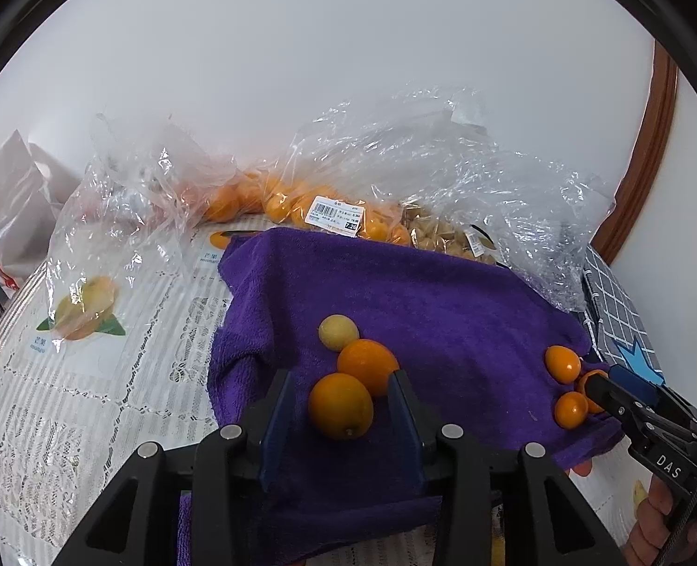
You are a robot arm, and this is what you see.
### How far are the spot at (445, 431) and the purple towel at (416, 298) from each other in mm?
185 mm

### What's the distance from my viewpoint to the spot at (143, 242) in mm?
186 mm

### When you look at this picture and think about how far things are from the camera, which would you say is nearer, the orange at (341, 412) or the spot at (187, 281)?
the orange at (341, 412)

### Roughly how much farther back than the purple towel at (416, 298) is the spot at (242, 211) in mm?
51 mm

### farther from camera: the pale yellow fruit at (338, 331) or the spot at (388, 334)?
the spot at (388, 334)

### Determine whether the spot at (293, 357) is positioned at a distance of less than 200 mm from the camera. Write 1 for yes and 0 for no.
1

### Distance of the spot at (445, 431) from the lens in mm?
73 mm

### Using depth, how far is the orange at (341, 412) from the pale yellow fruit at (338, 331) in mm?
59 mm

